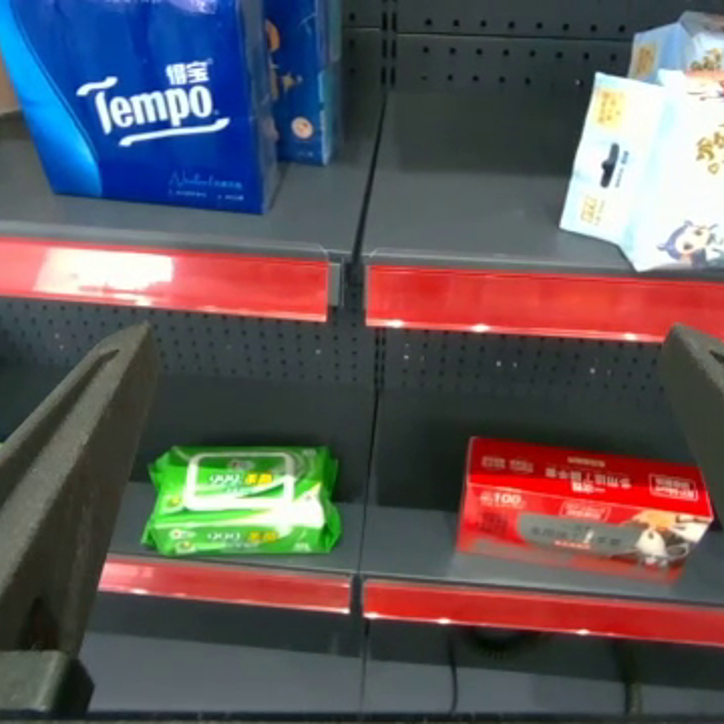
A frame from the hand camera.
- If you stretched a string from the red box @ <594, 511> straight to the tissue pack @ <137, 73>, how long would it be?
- about 53.7 centimeters
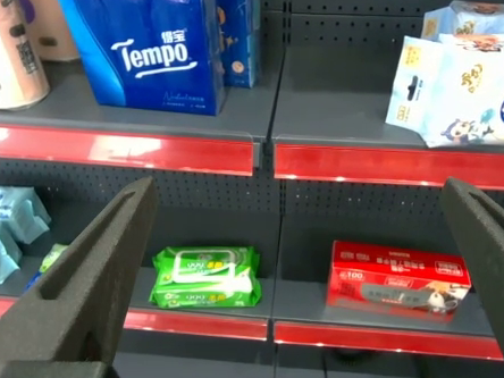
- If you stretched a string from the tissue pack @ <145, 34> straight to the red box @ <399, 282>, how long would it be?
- about 53.2 centimeters
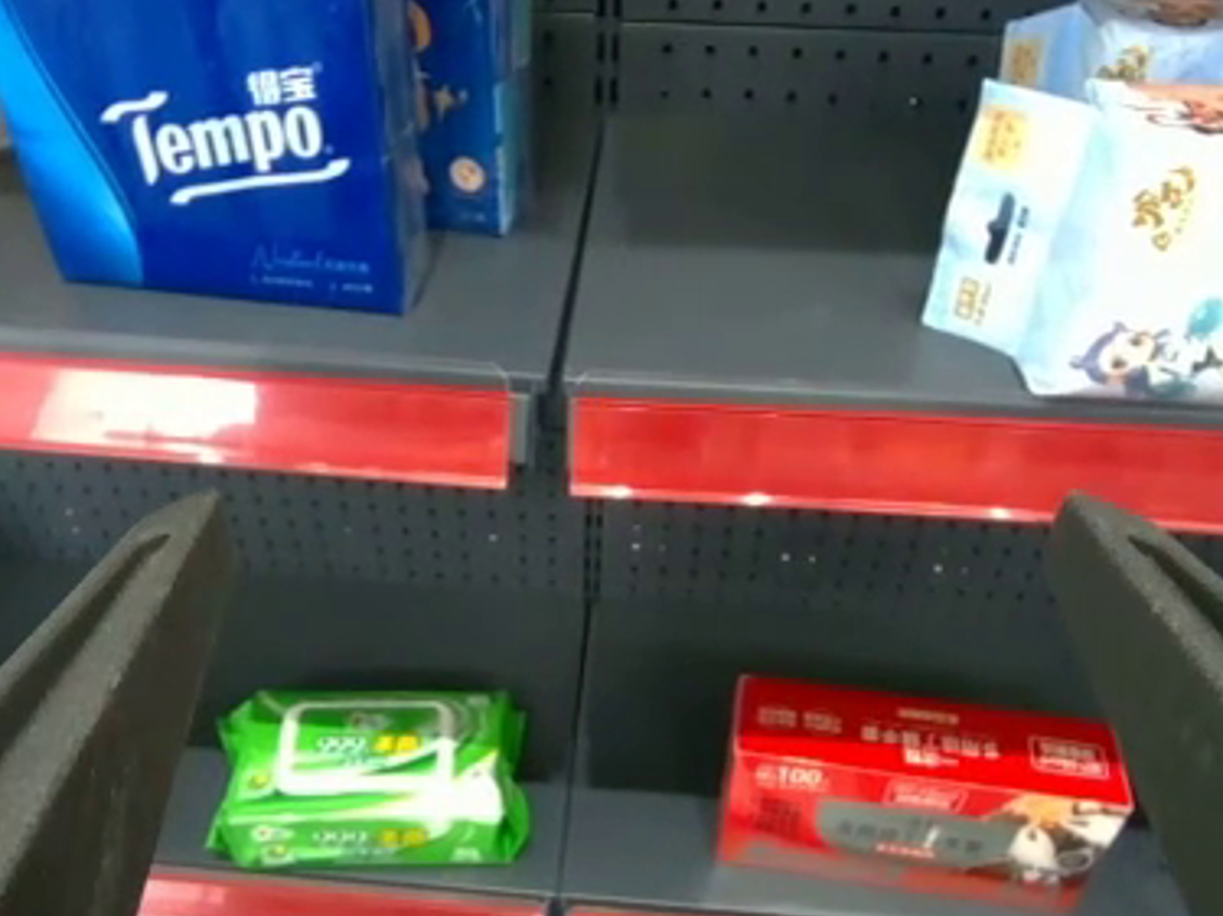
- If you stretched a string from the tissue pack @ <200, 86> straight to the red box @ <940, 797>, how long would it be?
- about 53.6 centimeters
